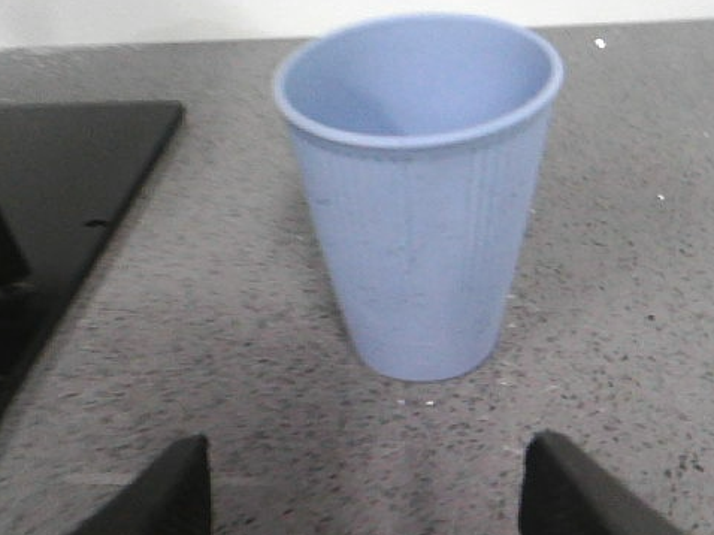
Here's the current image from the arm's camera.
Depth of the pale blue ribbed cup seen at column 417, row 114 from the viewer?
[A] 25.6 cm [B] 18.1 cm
A

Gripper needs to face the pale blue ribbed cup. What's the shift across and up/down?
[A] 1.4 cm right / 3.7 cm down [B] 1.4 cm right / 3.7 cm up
B

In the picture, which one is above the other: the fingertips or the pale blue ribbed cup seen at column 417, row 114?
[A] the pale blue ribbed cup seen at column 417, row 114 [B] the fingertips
A

